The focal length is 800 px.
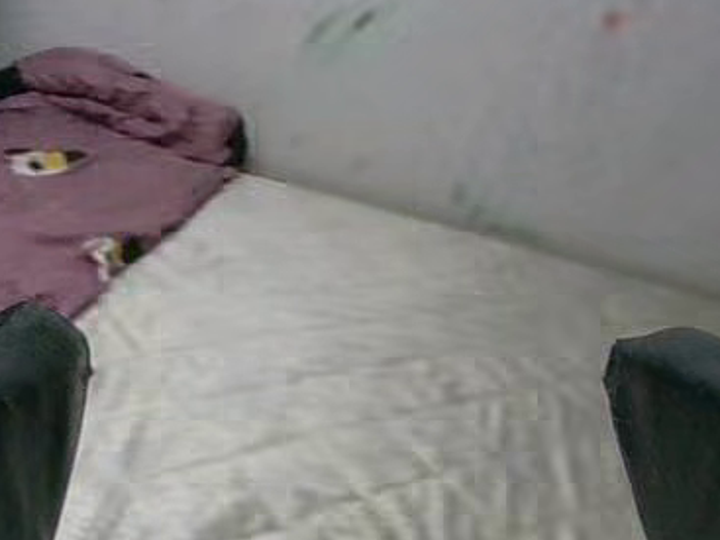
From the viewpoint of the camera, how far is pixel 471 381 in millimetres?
996

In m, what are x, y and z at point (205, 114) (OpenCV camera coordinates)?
(-0.269, -0.265, 1.379)

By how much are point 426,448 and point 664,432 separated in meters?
0.775

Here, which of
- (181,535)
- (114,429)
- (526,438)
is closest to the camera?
(181,535)

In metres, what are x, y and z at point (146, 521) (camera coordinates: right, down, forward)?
(-0.183, 0.215, 0.660)

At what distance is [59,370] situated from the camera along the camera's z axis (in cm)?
8.6

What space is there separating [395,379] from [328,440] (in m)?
0.162

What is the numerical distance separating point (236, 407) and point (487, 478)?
270mm

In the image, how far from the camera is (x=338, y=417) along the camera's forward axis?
0.861 metres

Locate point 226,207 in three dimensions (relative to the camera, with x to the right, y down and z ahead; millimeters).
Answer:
(-223, -102, 1318)

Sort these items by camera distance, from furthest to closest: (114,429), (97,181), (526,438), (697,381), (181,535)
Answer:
1. (97,181)
2. (526,438)
3. (114,429)
4. (181,535)
5. (697,381)

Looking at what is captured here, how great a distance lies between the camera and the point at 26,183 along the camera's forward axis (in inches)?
45.52

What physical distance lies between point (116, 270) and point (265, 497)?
1.436 ft

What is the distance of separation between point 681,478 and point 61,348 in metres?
0.069

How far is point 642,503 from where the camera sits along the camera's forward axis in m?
0.099

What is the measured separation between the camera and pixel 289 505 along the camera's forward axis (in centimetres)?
72.0

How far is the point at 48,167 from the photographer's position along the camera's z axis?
1220 millimetres

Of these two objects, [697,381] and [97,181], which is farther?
[97,181]

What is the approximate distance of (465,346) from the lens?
107.3 cm

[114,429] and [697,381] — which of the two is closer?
[697,381]

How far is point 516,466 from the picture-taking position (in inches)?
33.89

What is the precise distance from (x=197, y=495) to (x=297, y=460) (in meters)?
0.115

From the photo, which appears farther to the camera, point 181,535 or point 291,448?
point 291,448
